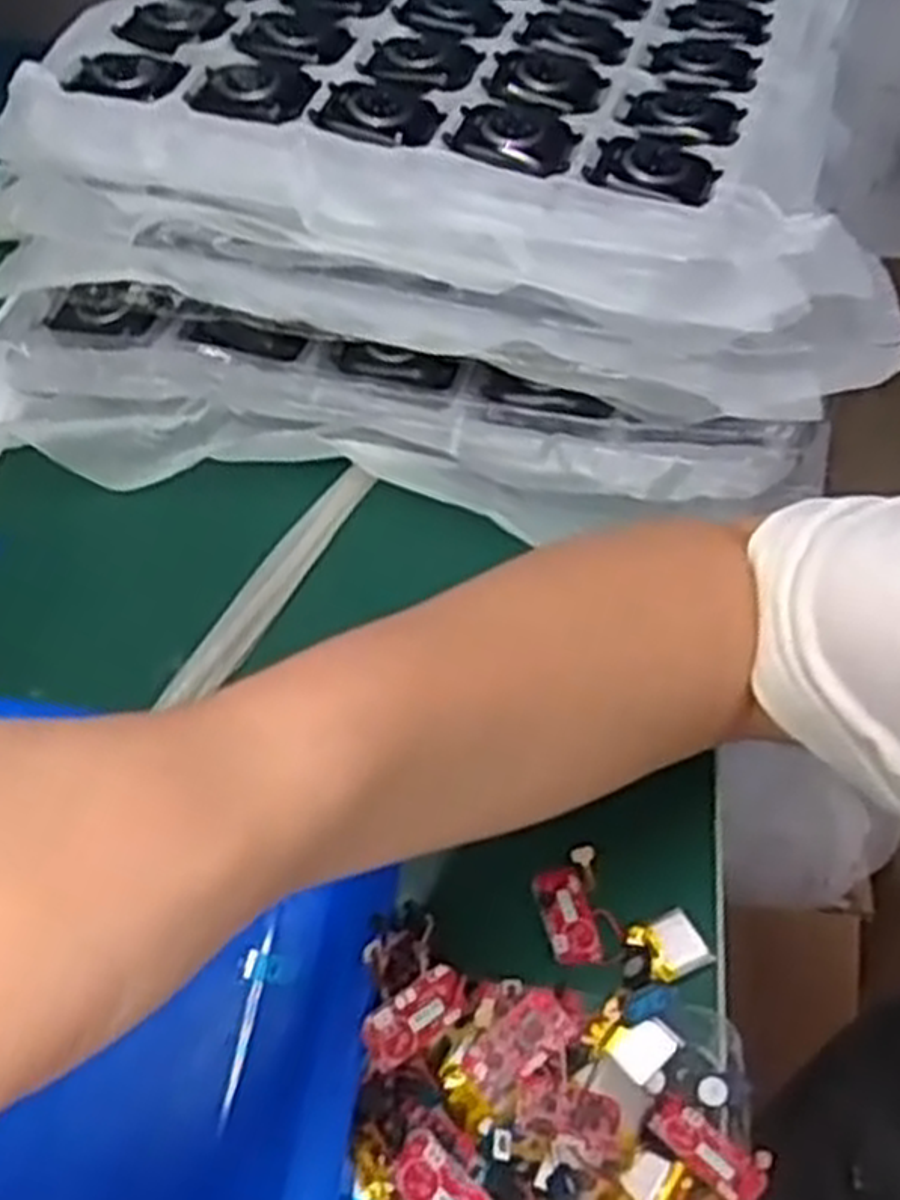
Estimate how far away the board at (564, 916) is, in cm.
35.5
